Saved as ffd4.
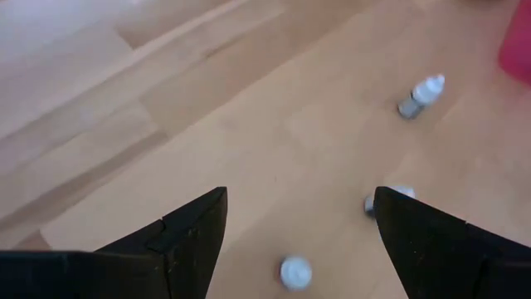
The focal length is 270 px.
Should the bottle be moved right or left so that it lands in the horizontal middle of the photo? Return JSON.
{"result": "left"}
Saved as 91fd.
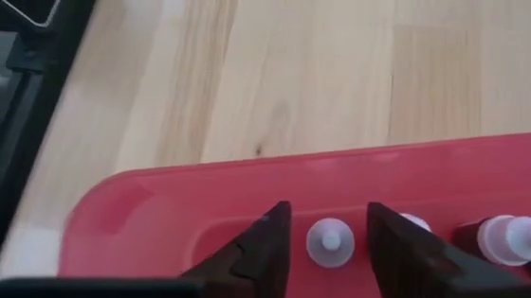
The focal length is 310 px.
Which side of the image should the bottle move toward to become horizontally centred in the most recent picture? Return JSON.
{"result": "left"}
